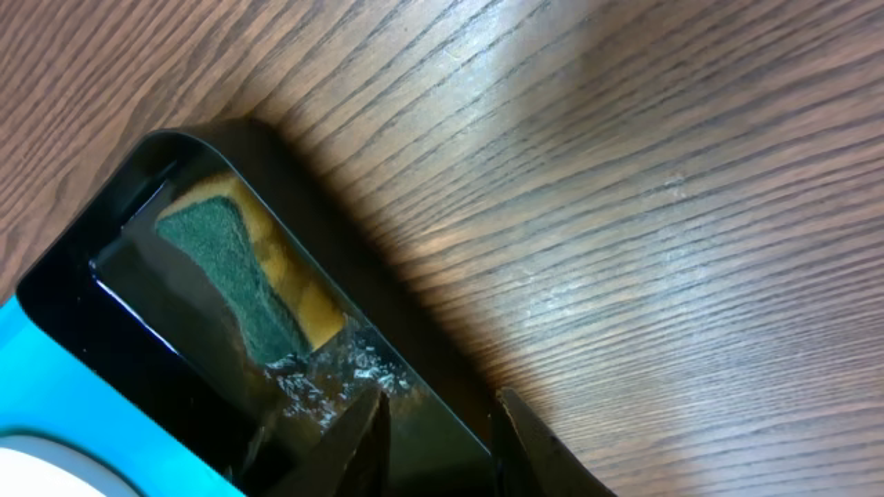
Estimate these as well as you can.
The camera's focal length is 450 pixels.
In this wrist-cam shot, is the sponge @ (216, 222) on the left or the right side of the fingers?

left

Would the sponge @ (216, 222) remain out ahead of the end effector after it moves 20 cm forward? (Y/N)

N

